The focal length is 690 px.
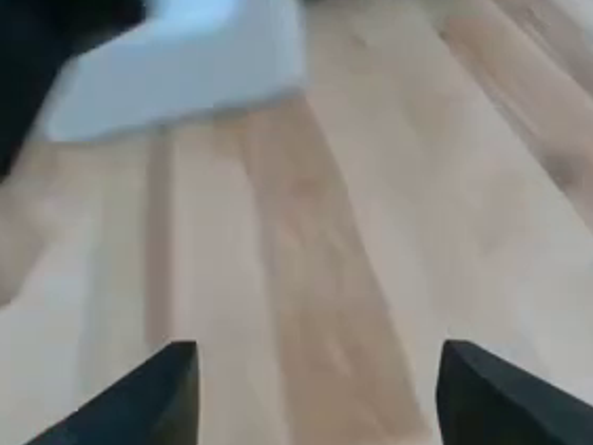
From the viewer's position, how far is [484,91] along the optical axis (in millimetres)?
384

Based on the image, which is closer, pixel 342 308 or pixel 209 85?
pixel 342 308

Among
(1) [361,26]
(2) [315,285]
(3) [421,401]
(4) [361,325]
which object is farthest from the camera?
(1) [361,26]

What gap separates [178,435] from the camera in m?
0.085

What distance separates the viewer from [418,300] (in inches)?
10.84

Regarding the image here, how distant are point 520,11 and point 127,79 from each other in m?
0.249

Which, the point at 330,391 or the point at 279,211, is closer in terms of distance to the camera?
the point at 330,391

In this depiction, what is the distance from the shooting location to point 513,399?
82 mm

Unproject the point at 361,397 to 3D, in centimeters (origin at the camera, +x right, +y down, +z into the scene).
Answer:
(2.3, 6.3, 24.5)

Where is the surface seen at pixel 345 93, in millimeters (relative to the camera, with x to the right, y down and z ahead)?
(28, -77, 418)

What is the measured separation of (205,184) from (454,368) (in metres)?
0.292

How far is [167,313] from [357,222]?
0.317ft

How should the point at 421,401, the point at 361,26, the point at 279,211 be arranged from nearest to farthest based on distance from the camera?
the point at 421,401 → the point at 279,211 → the point at 361,26

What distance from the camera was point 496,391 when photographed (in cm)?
8.5

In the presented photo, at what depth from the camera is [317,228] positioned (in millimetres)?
326

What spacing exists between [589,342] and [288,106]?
24.0 cm

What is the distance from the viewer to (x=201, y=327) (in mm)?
291

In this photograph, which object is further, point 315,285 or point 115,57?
point 115,57

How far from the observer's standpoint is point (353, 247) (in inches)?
12.18

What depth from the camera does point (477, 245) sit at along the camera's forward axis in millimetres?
292

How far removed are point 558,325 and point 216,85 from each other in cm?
25.7

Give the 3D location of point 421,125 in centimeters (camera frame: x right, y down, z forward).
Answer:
(6.5, -5.1, 37.3)

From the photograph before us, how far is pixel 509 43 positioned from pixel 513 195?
5.65 inches
